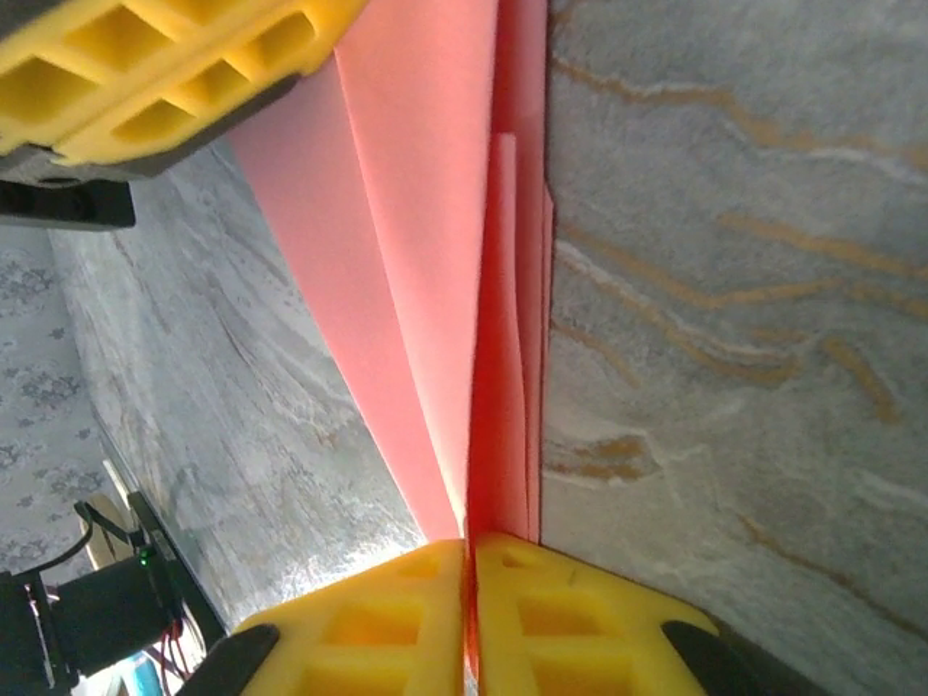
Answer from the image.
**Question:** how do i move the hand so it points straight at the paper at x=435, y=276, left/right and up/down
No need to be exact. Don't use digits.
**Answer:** left by one centimetre; up by five centimetres

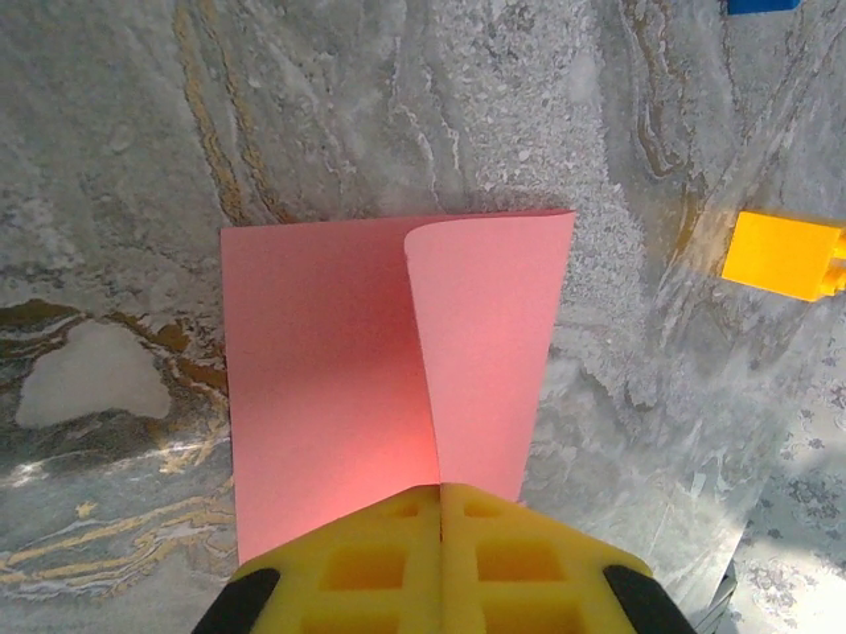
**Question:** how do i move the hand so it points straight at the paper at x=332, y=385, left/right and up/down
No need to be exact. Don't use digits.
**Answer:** left by two centimetres; up by one centimetre

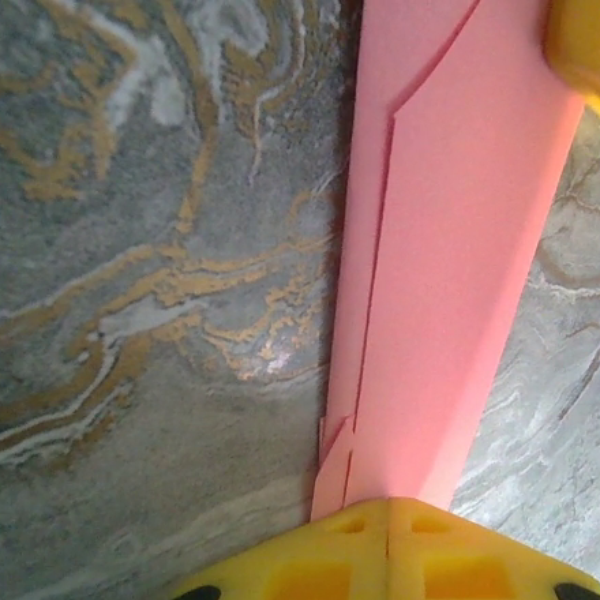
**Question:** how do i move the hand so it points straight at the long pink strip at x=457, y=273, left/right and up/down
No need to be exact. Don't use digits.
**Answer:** right by one centimetre; up by four centimetres

